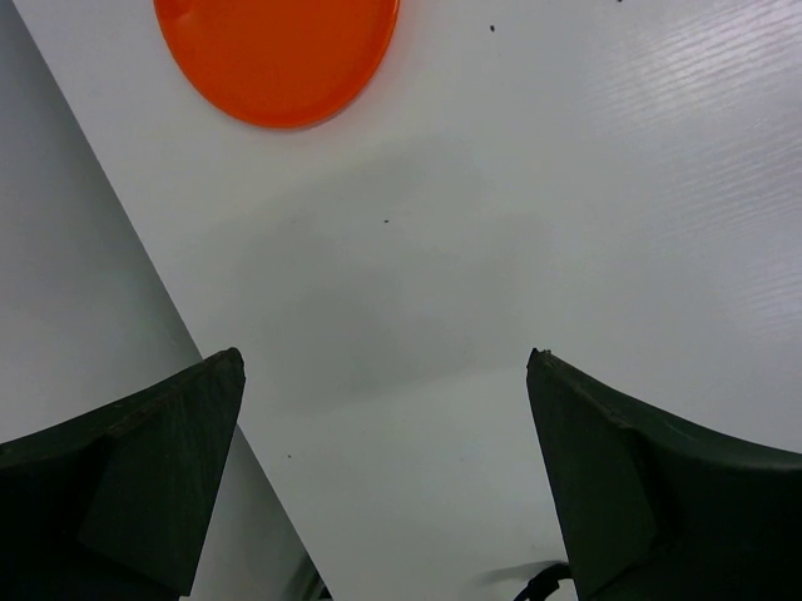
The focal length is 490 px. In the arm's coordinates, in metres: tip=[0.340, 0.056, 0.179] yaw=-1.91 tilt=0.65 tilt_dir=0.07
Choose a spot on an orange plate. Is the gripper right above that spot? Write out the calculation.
Orange plate: at (277, 63)
Where the gripper would land: (473, 258)
Error right in the picture ≈ -0.115 m
Error up in the picture ≈ 0.115 m
Picture right, in the arm's axes = (cos(yaw), sin(yaw)) = (cos(-1.91), sin(-1.91)) = (-0.333, -0.943)
Picture up, in the arm's axes = (-sin(yaw), cos(yaw)) = (0.943, -0.333)
Move = error right × picture right + error up × picture up = -0.115 × (-0.333, -0.943) + 0.115 × (0.943, -0.333) = (0.147, 0.070) m
Target = tip + move = (0.340, 0.056) + (0.147, 0.070) = (0.487, 0.126) m
Distance to move = √(0.147² + 0.070²) = 0.163 m
Lined up (within 0.02 m)? 0.163 ≥ 0.02, so no
